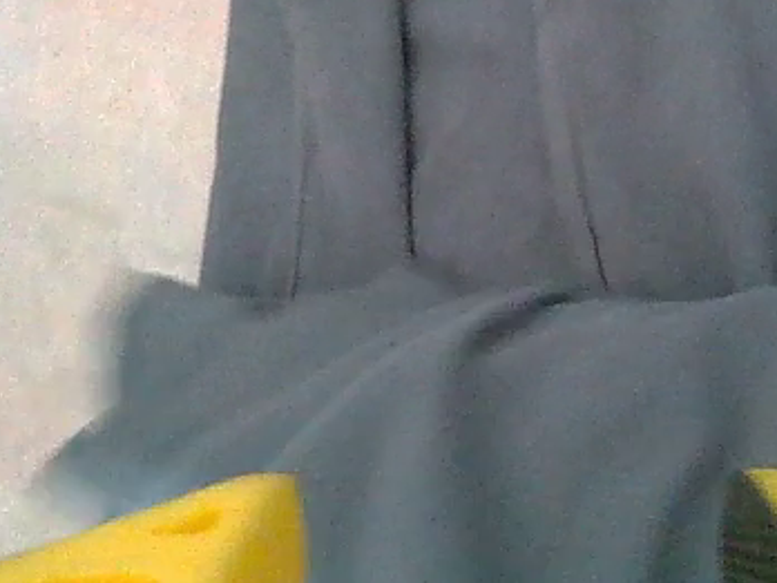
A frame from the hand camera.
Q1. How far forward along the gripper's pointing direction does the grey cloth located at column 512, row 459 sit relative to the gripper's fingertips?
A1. The approach depth from the fingertips to the grey cloth located at column 512, row 459 is about 8.3cm.

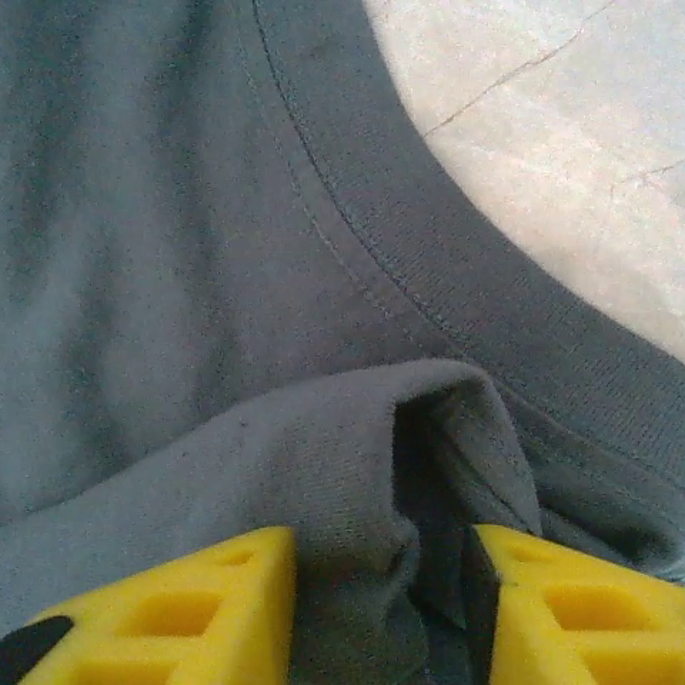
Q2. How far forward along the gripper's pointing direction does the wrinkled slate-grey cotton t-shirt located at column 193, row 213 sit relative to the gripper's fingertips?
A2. The approach depth from the fingertips to the wrinkled slate-grey cotton t-shirt located at column 193, row 213 is about 6.7cm.

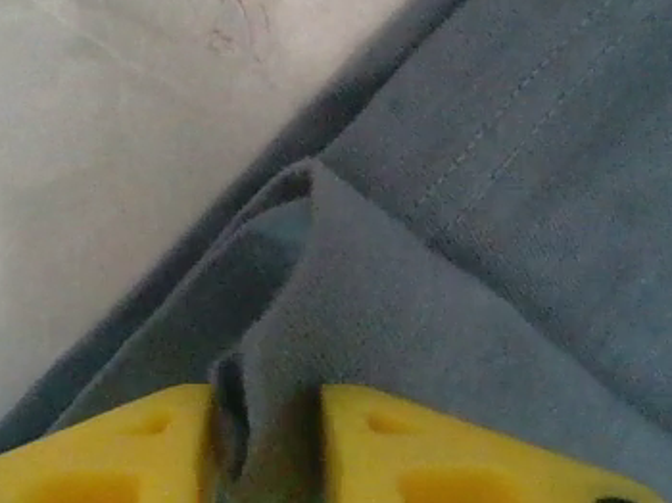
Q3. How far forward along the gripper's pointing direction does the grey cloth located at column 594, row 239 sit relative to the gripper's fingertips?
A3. The approach depth from the fingertips to the grey cloth located at column 594, row 239 is about 3.1cm.

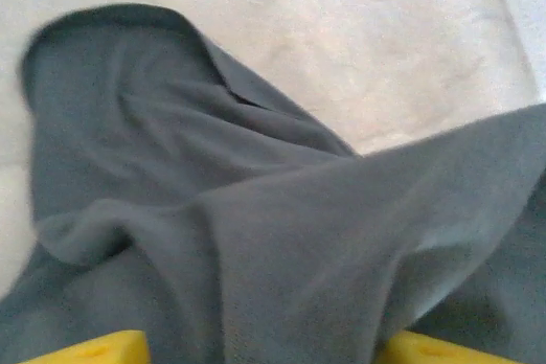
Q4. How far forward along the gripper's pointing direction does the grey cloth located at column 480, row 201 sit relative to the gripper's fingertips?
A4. The approach depth from the fingertips to the grey cloth is about 0.9cm.

